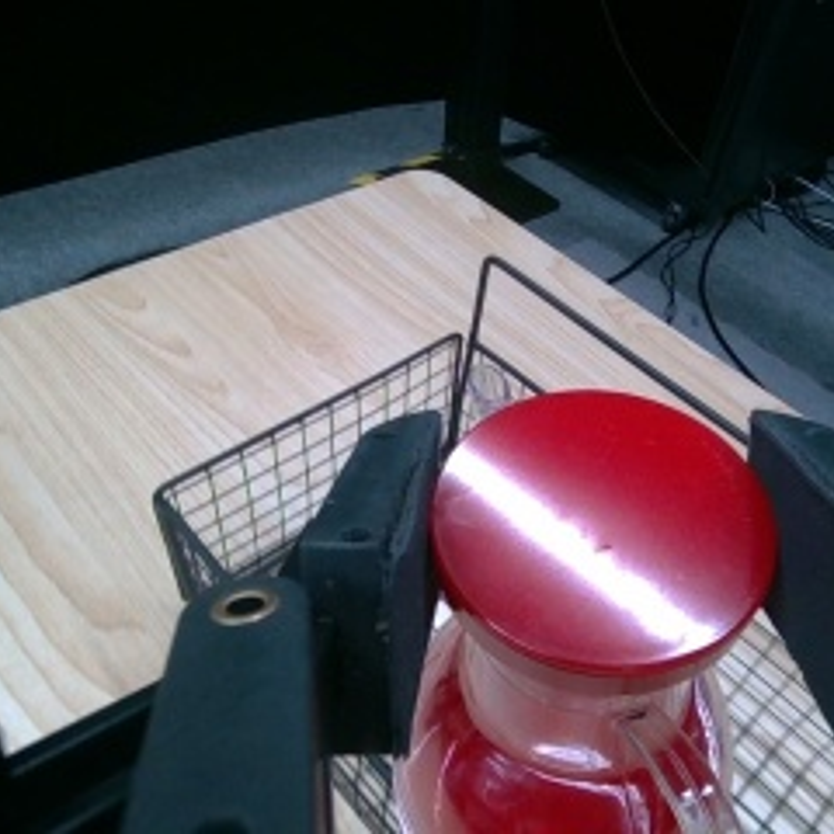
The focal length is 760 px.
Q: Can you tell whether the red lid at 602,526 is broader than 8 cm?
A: No
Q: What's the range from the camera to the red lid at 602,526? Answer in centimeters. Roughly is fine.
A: 8 cm
